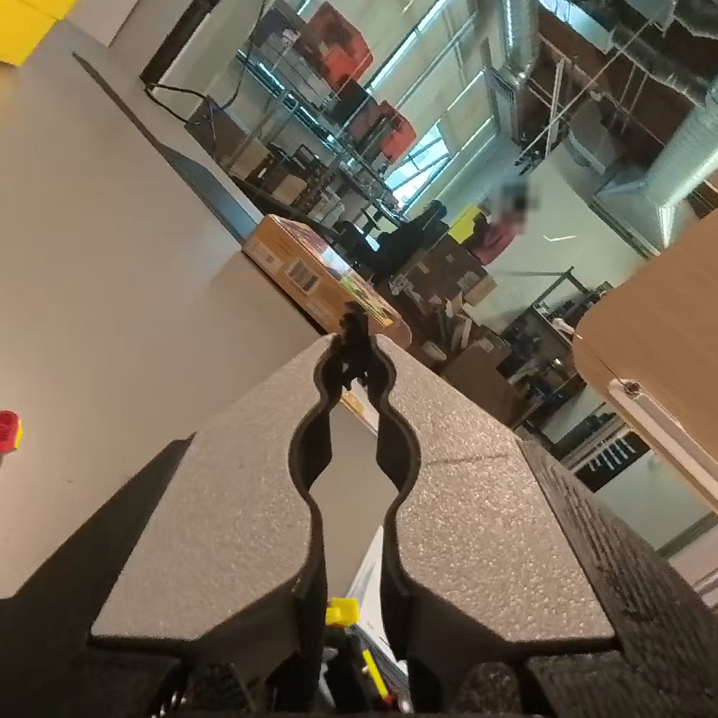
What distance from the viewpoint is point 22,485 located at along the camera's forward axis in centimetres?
16.2

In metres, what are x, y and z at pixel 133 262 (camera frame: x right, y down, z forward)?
(-0.139, -0.058, 0.333)

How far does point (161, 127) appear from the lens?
0.67 meters

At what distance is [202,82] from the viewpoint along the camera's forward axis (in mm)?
3442

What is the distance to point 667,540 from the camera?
3797mm

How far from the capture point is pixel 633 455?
4.72 metres

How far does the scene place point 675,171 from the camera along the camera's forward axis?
16.733ft

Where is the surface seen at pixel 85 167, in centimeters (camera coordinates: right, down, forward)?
(-19.6, -13.5, 39.1)

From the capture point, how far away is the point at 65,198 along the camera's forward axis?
331 millimetres

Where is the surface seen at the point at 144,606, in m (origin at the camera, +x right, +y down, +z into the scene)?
(-0.027, 0.032, 0.066)

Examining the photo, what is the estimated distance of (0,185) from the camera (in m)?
0.29

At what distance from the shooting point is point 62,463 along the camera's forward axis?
0.18 meters
